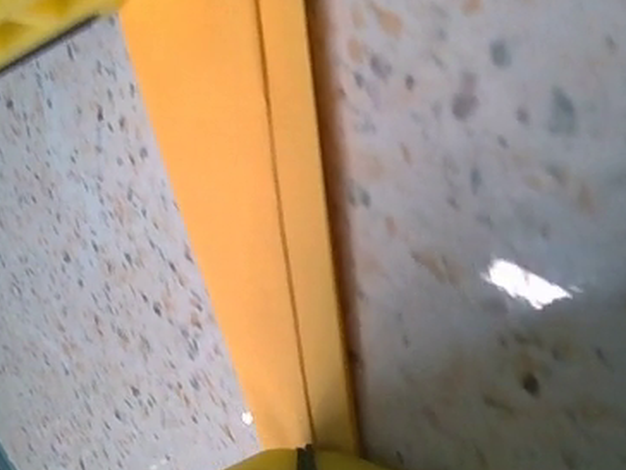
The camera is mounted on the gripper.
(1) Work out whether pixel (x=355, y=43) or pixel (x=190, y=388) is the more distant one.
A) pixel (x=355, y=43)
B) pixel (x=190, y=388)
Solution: B
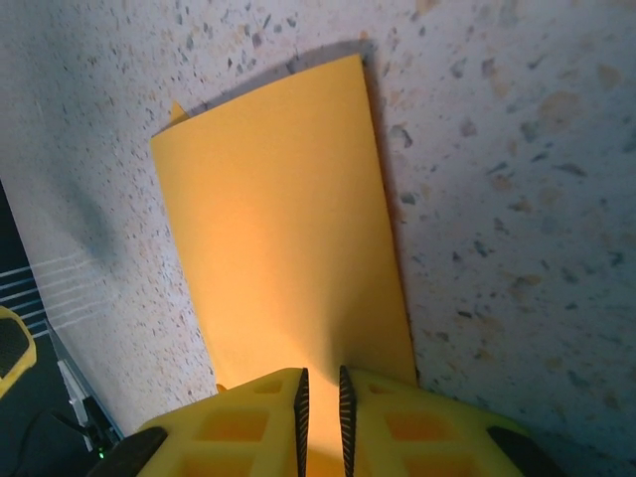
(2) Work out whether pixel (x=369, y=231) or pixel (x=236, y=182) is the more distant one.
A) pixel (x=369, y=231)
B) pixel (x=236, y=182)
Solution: B
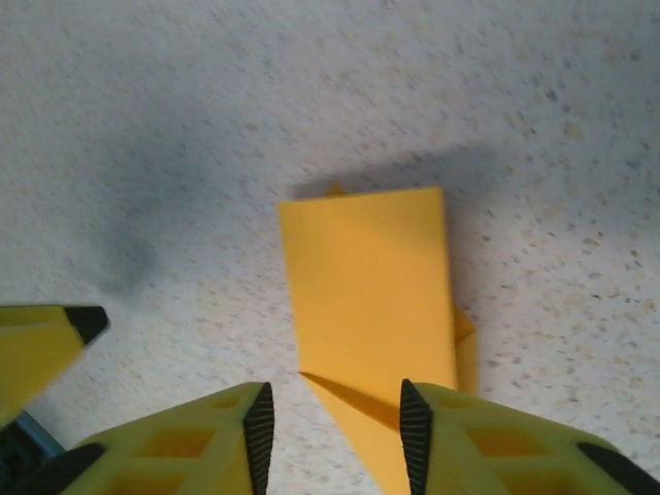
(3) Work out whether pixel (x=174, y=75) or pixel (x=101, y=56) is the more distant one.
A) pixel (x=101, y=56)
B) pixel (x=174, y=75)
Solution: A
